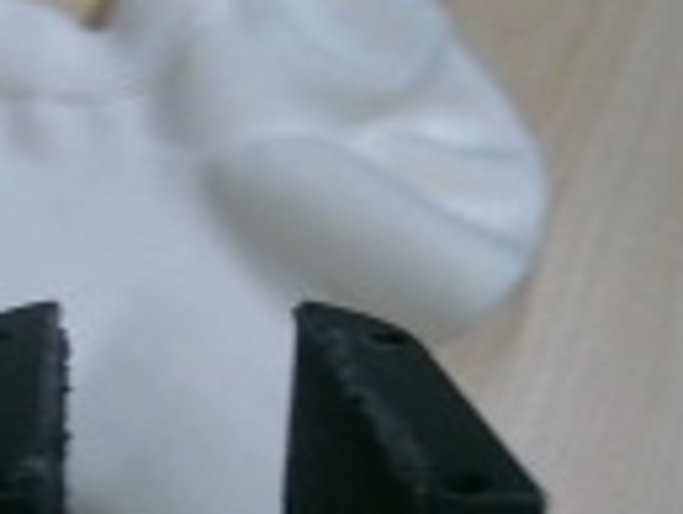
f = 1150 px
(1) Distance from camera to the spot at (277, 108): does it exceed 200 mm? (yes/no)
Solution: no
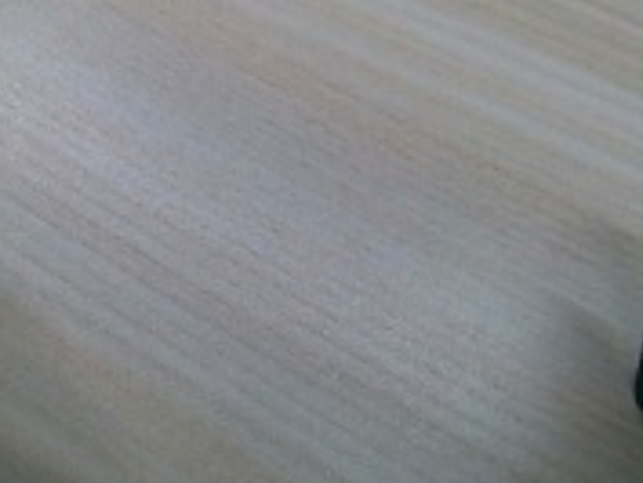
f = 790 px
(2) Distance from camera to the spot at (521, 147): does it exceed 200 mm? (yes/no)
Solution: no
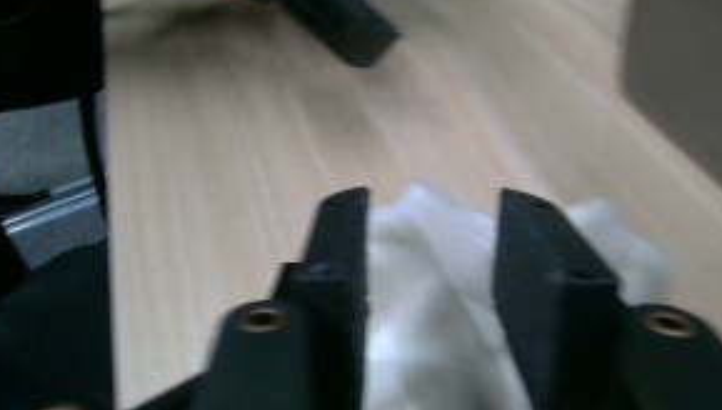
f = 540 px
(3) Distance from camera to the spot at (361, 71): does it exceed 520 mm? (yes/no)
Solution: no
